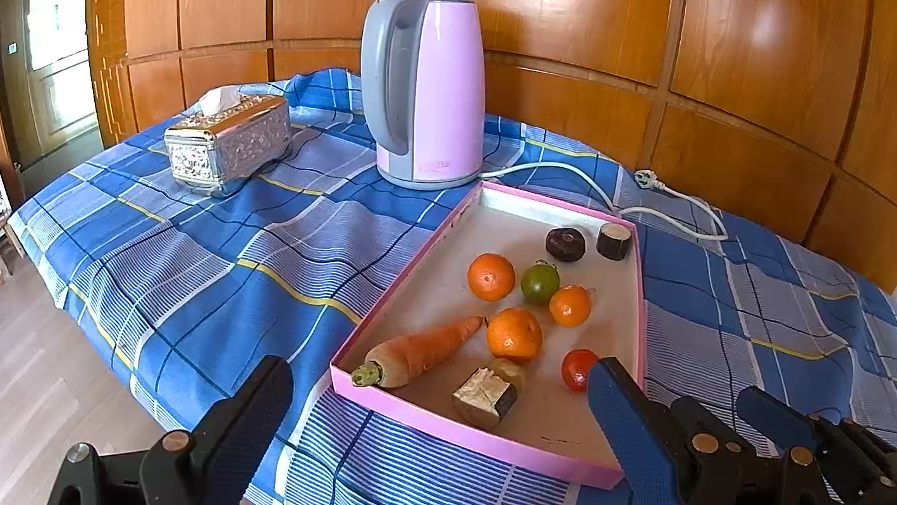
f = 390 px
To move the view from the pink kettle over to the dark round fruit @ (566, 245), should the camera pan right or left? -> Right
If the arm's fingers were set just wide enough for the pink kettle, would they be too wide for the carrot? -> Yes
Suppose a cable pulls the carrot and the dark round fruit @ (566, 245) toward the lens at the same speed. Does the dark round fruit @ (566, 245) arrive first? -> No
If the picture were flipped upside down, would the green fruit @ (539, 284) be above the pink kettle? -> Yes
Using pixel coordinates with the origin at the top-left corner, does the pink kettle have a smaller x value than the red tomato @ (579, 369)? -> Yes
A graduated filter darkens the photo progressively toward its top edge. Which of the carrot or the pink kettle gets darkened more? -> The pink kettle
